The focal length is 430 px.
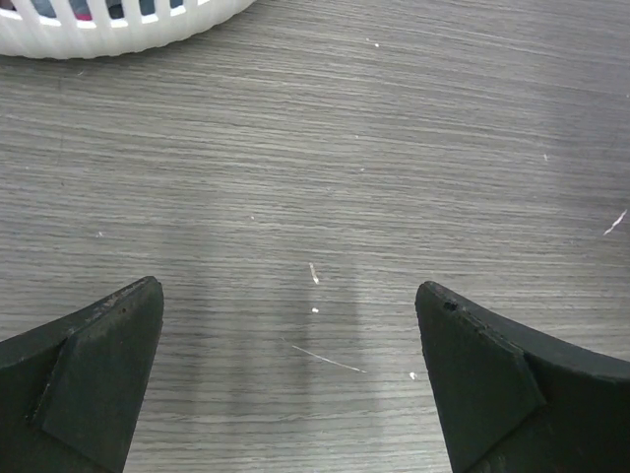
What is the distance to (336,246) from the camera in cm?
21.3

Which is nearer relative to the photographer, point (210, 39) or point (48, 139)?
point (48, 139)

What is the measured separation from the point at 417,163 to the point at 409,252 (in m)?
0.052

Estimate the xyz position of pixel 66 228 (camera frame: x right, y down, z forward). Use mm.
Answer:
(-112, -4, 186)

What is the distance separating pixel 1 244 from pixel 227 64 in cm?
14.1

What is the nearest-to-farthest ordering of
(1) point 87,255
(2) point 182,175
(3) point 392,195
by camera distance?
(1) point 87,255, (2) point 182,175, (3) point 392,195

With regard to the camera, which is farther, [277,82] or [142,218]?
[277,82]

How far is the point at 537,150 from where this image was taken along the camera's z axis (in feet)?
0.850

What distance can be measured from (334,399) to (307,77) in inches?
6.65

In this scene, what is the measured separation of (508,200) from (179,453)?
0.691ft

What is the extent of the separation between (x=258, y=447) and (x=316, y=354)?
1.84 inches

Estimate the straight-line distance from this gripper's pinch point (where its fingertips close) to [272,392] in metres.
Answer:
0.064

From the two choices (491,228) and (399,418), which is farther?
(491,228)

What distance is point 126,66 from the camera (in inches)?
8.46

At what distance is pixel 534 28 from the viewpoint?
0.288m

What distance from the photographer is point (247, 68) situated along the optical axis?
23.1cm

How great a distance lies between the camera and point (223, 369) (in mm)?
185

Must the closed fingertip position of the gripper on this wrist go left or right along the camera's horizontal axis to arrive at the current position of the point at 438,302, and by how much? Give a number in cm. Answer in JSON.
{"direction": "right", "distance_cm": 4.6}

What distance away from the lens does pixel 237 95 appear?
22.5 cm

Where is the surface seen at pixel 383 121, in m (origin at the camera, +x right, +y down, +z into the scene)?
(0.038, -0.064, 0.240)

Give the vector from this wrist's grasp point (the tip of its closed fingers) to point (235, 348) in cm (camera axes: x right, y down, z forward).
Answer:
(-2.6, 3.1, 3.9)

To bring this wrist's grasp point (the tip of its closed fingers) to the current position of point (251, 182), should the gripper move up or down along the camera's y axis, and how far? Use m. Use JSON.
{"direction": "up", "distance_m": 0.046}

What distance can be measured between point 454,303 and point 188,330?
11.8cm

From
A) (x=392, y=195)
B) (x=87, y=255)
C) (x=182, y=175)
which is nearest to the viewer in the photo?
(x=87, y=255)

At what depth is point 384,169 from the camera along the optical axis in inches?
9.11

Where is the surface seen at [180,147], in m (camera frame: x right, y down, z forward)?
(-0.067, -0.044, 0.209)

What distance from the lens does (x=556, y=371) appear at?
7.3cm
